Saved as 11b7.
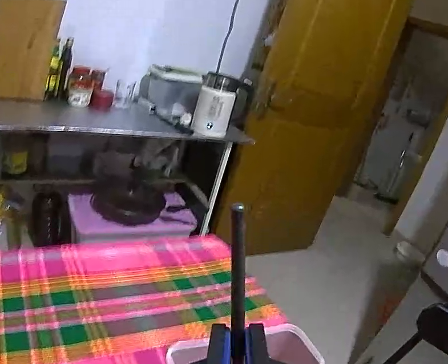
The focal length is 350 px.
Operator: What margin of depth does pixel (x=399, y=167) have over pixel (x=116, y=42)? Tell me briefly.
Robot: Approximately 7.7 feet.
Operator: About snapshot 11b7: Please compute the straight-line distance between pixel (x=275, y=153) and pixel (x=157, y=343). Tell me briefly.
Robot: Looks like 4.5 feet.
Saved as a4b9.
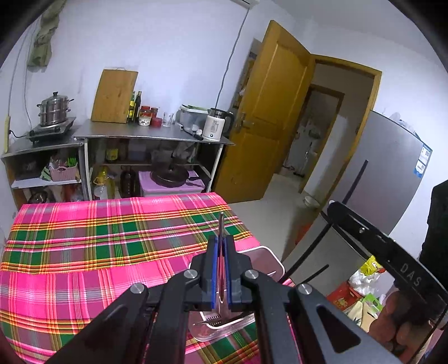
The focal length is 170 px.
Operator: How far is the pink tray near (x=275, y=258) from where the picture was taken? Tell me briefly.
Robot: Looks like 0.9 feet.
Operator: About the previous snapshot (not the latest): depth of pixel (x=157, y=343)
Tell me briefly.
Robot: About 1.4 feet.
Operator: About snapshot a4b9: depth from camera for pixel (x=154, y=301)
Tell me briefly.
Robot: Around 0.2 feet.
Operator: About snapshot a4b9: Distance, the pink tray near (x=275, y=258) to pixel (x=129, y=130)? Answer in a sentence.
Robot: It's about 3.9 feet.
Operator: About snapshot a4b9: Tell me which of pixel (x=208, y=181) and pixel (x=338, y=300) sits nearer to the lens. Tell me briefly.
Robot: Should be pixel (x=338, y=300).
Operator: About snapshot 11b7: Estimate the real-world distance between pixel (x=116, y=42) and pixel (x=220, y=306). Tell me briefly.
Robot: Approximately 4.4 feet.
